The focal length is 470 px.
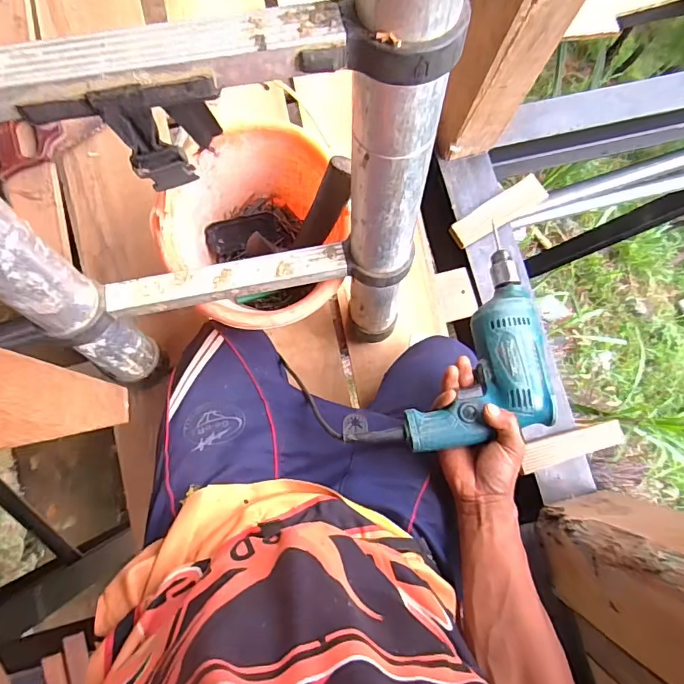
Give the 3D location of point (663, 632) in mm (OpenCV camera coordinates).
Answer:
(356, 323, 520)

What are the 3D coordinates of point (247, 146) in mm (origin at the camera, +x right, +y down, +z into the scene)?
(-142, -295, 706)

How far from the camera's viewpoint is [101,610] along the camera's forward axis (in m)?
0.447

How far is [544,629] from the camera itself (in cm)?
43.1

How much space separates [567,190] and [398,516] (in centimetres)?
137.2

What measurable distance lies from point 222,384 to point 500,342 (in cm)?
35.1

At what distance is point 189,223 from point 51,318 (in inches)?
9.78

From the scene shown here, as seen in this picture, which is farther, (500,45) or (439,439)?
(500,45)

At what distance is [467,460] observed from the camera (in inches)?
20.61

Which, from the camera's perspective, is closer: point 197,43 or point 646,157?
point 197,43

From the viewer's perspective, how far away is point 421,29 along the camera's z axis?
0.991 feet

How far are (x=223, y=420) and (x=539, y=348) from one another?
38.5cm

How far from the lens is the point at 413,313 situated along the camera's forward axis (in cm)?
84.2

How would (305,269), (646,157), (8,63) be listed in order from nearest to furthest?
(8,63) < (305,269) < (646,157)

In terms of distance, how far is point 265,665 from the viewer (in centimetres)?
27.8

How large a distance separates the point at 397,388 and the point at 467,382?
14.3cm

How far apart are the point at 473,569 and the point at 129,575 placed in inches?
13.40

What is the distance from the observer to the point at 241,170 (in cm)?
74.7

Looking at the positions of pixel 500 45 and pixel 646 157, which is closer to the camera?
pixel 500 45

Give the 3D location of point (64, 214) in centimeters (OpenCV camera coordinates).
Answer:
(-49.7, -22.8, 83.8)

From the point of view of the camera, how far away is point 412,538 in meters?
0.500

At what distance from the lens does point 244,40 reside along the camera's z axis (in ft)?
1.019

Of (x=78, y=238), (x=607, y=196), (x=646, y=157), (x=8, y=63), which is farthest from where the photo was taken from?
(x=607, y=196)
